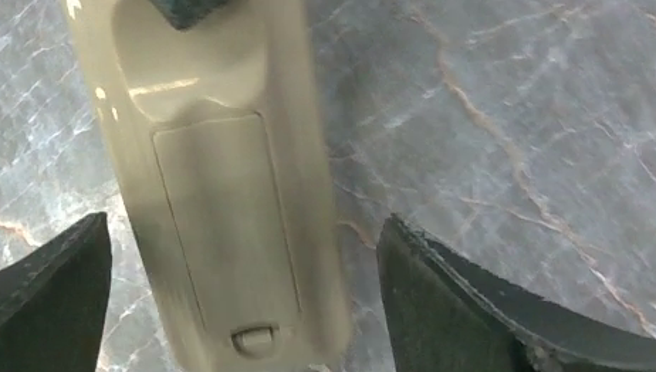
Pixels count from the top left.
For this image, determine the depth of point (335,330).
16.0 centimeters
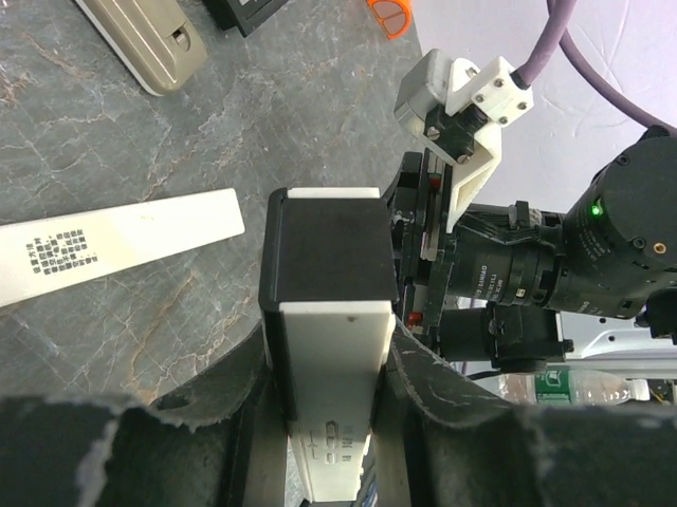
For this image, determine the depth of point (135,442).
3.7 centimeters
